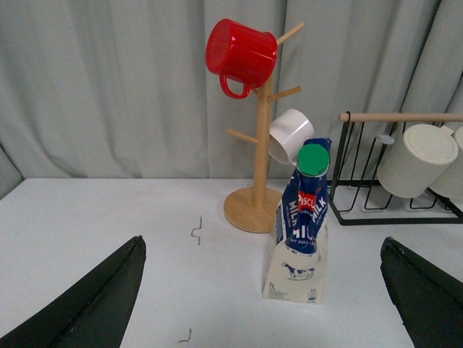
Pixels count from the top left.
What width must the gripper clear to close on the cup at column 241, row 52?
For the cup at column 241, row 52, the width is 9.0 centimeters.

